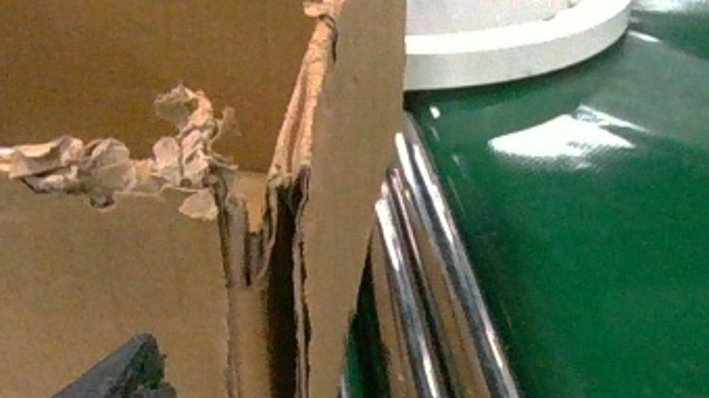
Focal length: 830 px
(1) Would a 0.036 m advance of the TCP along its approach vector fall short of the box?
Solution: yes
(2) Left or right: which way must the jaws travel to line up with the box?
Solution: left
